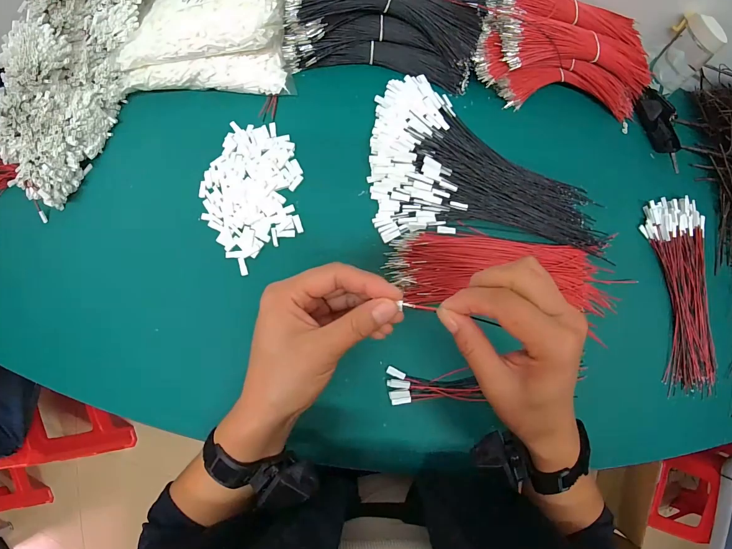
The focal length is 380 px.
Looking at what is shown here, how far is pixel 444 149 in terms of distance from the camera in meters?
0.394

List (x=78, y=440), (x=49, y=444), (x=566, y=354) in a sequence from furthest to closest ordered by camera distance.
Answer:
(x=78, y=440), (x=49, y=444), (x=566, y=354)

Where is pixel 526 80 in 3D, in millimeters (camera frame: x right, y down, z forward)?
(205, -239, 402)

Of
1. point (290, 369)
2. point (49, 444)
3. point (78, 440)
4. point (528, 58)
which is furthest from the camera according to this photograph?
point (78, 440)

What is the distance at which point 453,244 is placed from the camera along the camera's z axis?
0.394 m

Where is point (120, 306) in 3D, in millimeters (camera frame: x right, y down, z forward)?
(-293, 39, 391)

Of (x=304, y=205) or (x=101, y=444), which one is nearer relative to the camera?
(x=304, y=205)

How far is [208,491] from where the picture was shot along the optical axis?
10.54 inches

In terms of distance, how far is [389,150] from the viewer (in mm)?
389

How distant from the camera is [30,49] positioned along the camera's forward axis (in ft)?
0.873

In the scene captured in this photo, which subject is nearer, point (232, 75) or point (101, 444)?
point (232, 75)

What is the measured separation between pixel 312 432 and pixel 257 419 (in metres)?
0.151

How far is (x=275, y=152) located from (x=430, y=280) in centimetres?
22.2

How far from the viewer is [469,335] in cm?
22.5

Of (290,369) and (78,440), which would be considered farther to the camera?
(78,440)

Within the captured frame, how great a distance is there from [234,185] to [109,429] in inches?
42.59

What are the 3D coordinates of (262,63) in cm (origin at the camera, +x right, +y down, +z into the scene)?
(-11.9, -25.1, 39.3)

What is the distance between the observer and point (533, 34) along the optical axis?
0.344 meters

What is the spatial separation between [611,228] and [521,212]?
13.3cm

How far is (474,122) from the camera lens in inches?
16.51

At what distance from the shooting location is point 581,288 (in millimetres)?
388

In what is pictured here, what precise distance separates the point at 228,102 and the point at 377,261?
27.4 centimetres

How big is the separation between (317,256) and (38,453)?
1.002 meters
